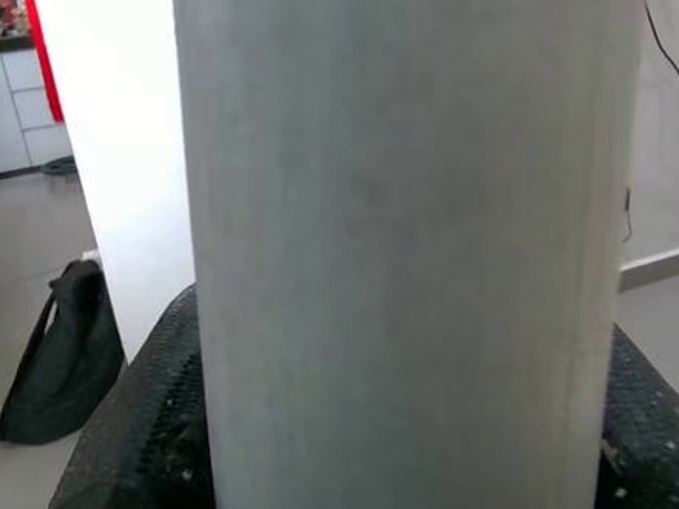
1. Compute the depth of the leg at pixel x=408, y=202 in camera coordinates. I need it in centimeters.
As far as I can tell, the leg at pixel x=408, y=202 is 5.3 centimetres from the camera.
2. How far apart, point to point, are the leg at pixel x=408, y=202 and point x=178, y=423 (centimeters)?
The leg at pixel x=408, y=202 and point x=178, y=423 are 3.2 centimetres apart.
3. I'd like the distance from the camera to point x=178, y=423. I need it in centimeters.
From the viewpoint of this photo, point x=178, y=423 is 6.2 centimetres away.
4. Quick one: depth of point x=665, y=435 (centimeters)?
The camera sees point x=665, y=435 at a depth of 6.4 centimetres.
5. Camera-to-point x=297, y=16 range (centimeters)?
The depth of point x=297, y=16 is 4.9 centimetres.
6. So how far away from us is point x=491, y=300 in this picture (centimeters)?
Measured from the camera, point x=491, y=300 is 5.6 centimetres away.
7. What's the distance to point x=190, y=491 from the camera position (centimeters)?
Relative to the camera, point x=190, y=491 sits at a depth of 6.0 centimetres.
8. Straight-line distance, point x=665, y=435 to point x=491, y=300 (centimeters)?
The estimated distance from point x=491, y=300 to point x=665, y=435 is 2.5 centimetres.
